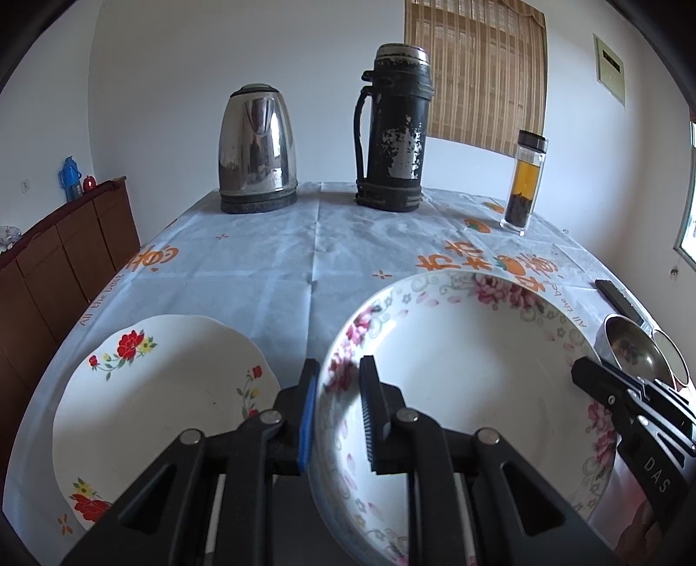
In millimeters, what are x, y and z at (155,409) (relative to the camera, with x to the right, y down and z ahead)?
(-134, 81, 146)

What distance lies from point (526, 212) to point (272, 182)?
0.514m

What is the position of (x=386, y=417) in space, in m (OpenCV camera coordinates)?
(0.015, 0.038, 0.078)

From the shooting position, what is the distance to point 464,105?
133.1cm

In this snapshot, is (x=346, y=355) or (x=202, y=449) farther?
(x=346, y=355)

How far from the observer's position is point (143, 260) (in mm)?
312

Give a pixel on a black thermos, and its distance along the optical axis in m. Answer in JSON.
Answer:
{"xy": [393, 130], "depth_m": 0.390}

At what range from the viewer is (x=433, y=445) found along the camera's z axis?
6.3 cm

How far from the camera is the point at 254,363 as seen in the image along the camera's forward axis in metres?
0.159

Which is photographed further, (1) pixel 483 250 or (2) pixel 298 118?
(2) pixel 298 118

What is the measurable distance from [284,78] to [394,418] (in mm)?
1864

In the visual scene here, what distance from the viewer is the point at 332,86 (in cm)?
127.9

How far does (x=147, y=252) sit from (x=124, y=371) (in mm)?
257

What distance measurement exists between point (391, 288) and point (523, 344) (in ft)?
0.342

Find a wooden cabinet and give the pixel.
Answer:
(65, 244)

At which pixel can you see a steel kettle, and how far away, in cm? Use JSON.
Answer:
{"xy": [258, 150], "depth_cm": 40.7}

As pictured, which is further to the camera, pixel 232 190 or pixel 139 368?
pixel 232 190

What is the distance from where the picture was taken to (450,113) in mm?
1383

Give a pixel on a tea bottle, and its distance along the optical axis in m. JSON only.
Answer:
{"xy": [523, 182], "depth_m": 0.406}

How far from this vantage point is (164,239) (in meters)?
0.368

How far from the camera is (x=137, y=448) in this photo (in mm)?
119
